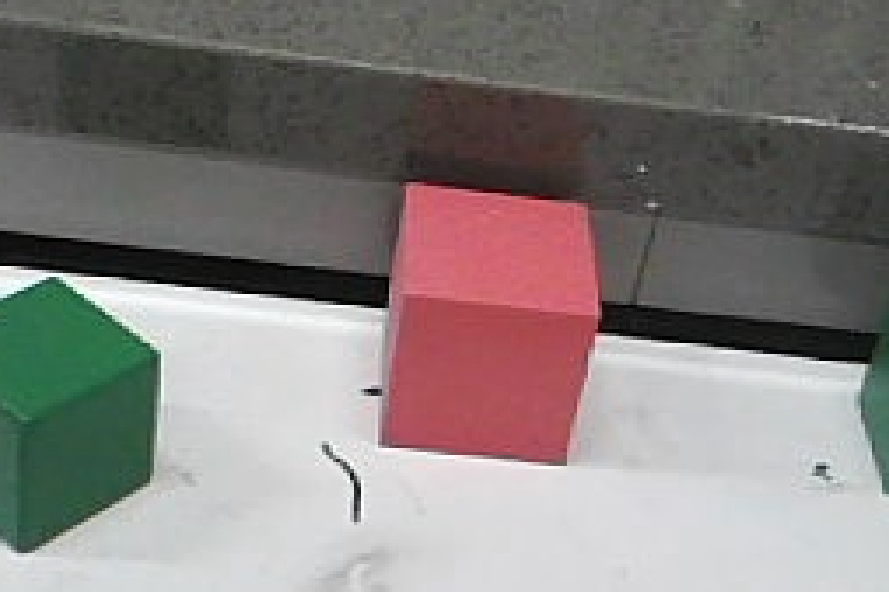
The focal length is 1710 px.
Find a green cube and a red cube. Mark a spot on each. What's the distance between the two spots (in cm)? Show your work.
Green cube: pixel (36, 411), depth ≈ 45.5 cm
Red cube: pixel (488, 317), depth ≈ 50.3 cm
Difference in the image plane ≈ 12.4 cm
Depth difference = 50.3 - 45.5 = 4.8 cm
Distance = √(difference in the image plane² + depth difference²) = √(12.4² + 4.8²) = 13.3 cm
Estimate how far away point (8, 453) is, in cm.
45.9
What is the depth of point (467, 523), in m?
0.511
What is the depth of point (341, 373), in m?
0.562
